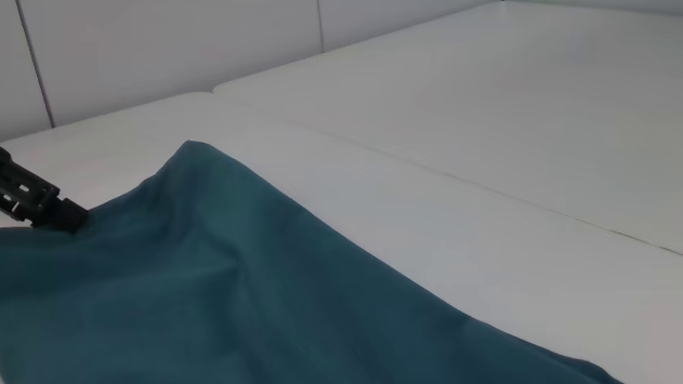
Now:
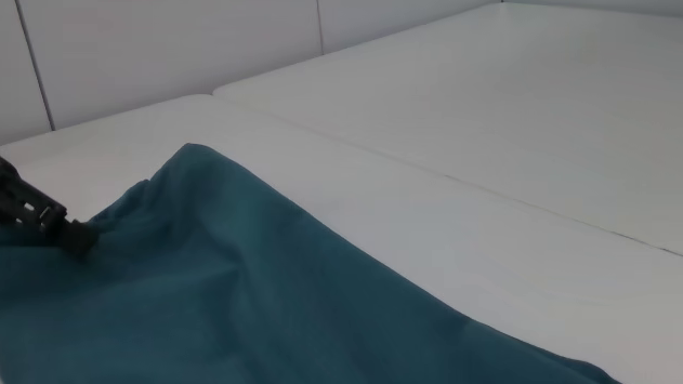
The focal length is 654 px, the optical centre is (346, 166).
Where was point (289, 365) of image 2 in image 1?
[288, 362]
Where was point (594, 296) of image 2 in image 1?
[594, 295]
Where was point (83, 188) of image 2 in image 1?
[83, 186]
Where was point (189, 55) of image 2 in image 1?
[189, 53]
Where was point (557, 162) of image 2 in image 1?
[558, 161]
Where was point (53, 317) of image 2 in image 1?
[52, 314]
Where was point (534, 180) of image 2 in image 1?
[534, 178]
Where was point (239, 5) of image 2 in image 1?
[239, 3]
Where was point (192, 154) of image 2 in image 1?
[192, 151]
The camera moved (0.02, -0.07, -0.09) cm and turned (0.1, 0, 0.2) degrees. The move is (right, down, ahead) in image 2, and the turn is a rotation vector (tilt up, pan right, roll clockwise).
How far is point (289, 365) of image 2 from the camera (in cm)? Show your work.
In image 1: (288, 362)
Lens distortion: small
With the camera's turn undone = (288, 362) rotated by (-0.1, 0, -0.2) degrees = (289, 363)
Disparity in y = 363 - 365 = -2 px, too small to triangulate
Estimated depth ≈ 33.9 cm
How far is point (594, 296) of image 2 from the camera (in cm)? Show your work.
In image 1: (594, 295)
Lens distortion: small
With the camera's turn undone = (594, 295) rotated by (-0.1, 0, -0.2) degrees = (595, 295)
Disparity in x = 595 - 594 = 1 px, too small to triangulate
Estimated depth ≈ 38.2 cm
